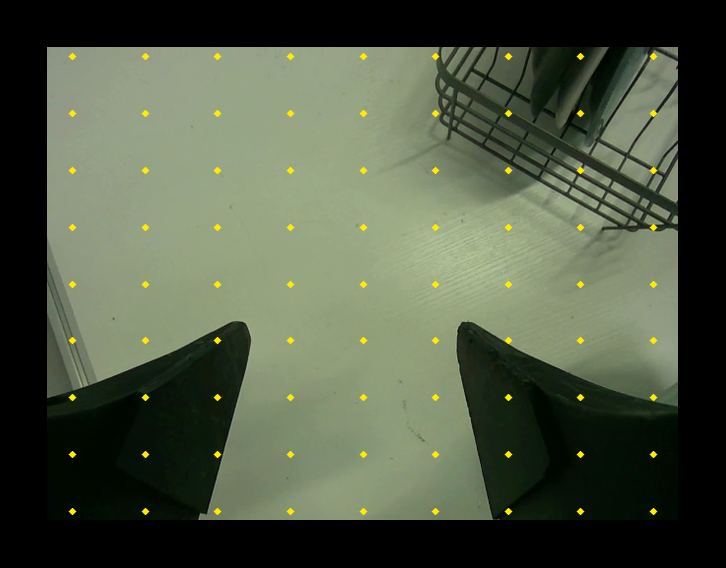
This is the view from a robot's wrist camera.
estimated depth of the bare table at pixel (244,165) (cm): 37
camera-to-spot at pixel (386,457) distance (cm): 35
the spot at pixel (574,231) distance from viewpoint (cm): 36
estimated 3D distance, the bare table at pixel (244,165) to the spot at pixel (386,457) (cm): 31
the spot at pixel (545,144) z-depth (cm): 37
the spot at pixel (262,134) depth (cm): 37
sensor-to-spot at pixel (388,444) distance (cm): 35
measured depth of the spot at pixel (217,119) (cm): 38
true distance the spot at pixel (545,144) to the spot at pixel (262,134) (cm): 27
